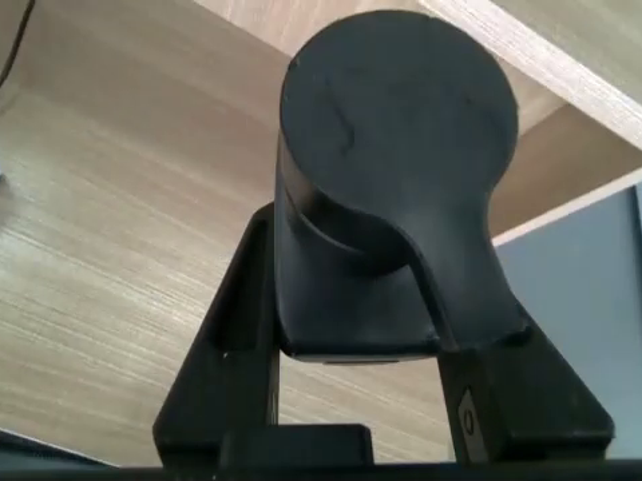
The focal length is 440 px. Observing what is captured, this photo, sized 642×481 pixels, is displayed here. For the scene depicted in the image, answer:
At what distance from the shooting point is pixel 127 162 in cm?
38.9

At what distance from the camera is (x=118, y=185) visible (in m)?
0.379

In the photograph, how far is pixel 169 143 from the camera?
1.348 ft

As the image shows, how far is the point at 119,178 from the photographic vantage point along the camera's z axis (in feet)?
1.250

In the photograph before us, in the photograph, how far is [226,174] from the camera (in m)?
0.427

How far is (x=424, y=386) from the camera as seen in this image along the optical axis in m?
0.448

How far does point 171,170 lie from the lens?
1.324 ft

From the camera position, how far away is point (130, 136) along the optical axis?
1.303ft

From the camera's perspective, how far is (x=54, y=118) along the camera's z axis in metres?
0.373
